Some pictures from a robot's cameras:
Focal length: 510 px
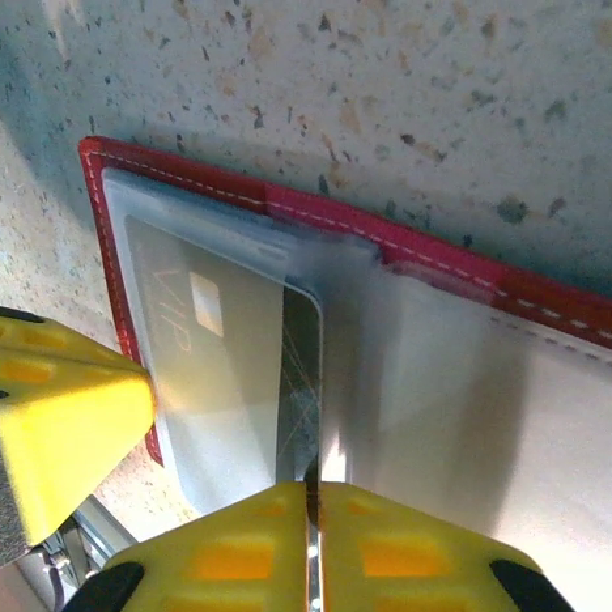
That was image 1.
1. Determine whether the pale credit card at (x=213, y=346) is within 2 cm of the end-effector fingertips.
No
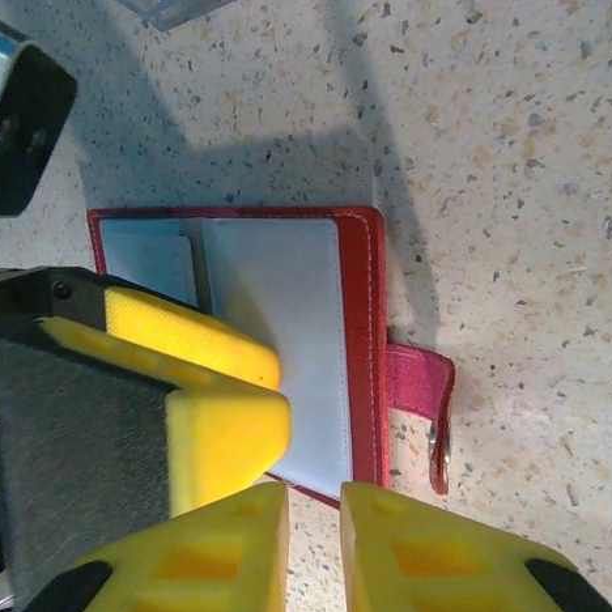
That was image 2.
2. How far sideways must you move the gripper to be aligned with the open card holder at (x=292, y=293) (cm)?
0.6 cm left, roughly.
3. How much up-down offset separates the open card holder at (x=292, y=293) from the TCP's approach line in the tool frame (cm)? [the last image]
Target offset 0.6 cm up.
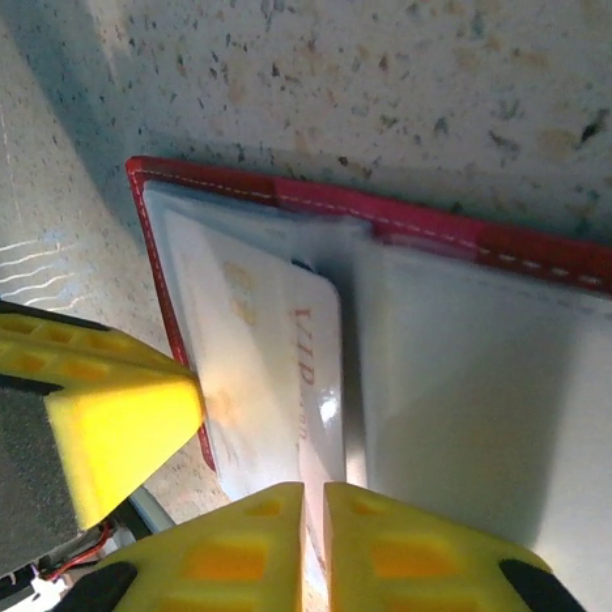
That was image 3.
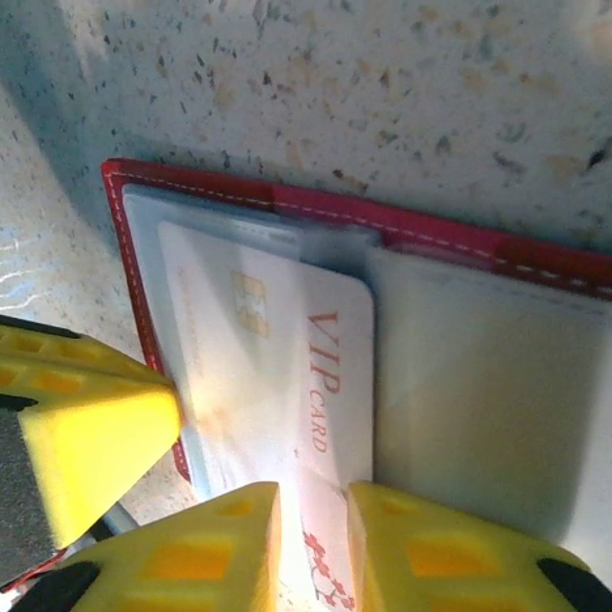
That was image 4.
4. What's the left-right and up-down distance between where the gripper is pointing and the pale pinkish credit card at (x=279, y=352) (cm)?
0.6 cm left and 2.7 cm up.
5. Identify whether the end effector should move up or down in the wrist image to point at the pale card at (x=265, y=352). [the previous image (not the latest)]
Up from the camera's view.
